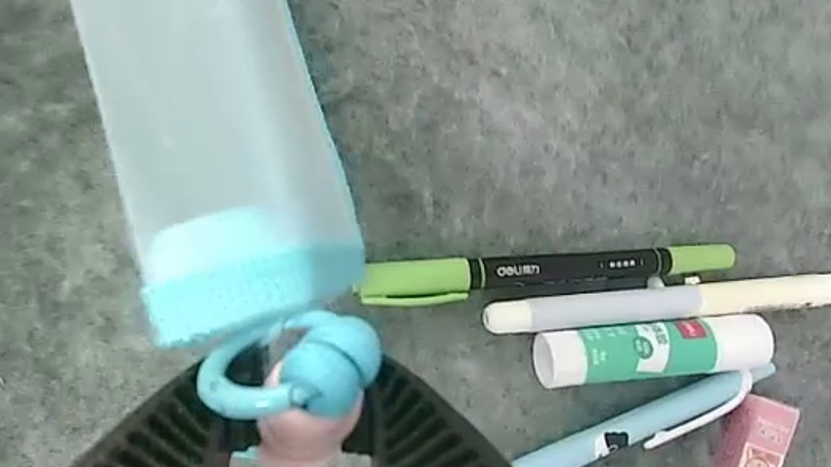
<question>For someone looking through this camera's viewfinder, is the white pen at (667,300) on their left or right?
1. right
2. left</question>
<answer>1. right</answer>
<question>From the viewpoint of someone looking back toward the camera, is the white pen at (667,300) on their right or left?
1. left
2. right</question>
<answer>1. left</answer>
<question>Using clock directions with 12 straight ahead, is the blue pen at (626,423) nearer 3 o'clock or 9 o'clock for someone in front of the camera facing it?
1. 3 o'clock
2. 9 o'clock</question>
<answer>2. 9 o'clock</answer>
